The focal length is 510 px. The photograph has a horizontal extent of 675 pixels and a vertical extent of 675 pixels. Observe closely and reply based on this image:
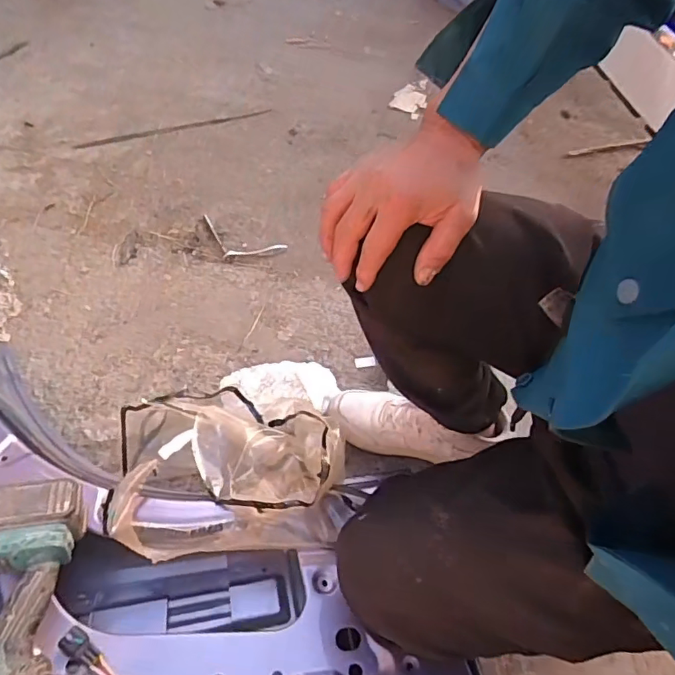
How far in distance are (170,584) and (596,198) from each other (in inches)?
51.15

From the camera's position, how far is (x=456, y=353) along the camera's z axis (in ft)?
1.883

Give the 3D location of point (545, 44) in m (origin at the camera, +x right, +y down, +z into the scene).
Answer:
(0.162, -0.229, 0.406)

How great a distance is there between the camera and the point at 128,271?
43.36 inches

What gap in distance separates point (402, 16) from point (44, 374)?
153.0cm

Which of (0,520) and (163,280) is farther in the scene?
(163,280)

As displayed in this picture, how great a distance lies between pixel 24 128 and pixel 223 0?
0.800 metres

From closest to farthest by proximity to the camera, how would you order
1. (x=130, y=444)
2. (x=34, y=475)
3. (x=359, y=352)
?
1. (x=34, y=475)
2. (x=130, y=444)
3. (x=359, y=352)

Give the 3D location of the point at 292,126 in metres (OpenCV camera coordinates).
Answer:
(-0.121, -0.565, 1.374)

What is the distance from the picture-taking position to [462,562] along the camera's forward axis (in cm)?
49.5

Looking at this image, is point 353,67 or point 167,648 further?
point 353,67

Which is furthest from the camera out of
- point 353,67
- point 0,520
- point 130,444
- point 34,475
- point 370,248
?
point 353,67

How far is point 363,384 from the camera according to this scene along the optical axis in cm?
96.3

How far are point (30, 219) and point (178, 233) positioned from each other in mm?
348

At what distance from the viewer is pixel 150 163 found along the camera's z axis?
1283mm

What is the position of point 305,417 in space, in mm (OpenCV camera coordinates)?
(-47, 115, 737)

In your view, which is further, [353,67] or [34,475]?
[353,67]

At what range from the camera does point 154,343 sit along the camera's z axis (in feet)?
3.239

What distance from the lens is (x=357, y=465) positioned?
2.819 ft

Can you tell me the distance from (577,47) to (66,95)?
1.458 metres

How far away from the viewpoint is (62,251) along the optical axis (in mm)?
1116

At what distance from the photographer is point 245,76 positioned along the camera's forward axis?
1.469m

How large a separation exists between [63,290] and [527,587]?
997 mm
